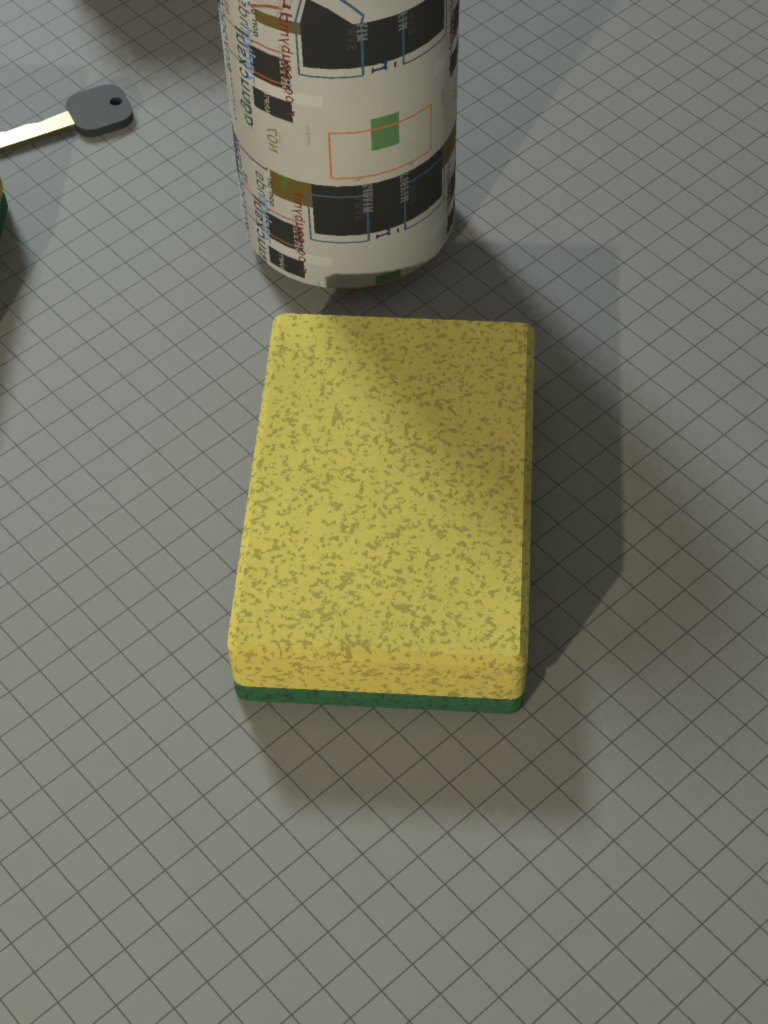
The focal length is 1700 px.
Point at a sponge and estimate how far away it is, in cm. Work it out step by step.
Pixel: (389, 517)
Opposite edges: (247, 506), (530, 518)
Apparent size = √((530 - 247)² + (518 - 506)²) = 283 px
True size ≈ 6.9 cm
Distance from the camera = focal length × true size / apparent size = 1700 × 6.9 / 283 = 41.4 cm
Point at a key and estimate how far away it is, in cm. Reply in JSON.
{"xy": [80, 115], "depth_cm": 53.6}
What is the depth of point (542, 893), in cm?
38.3
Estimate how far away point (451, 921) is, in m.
0.379
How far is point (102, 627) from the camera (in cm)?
42.7
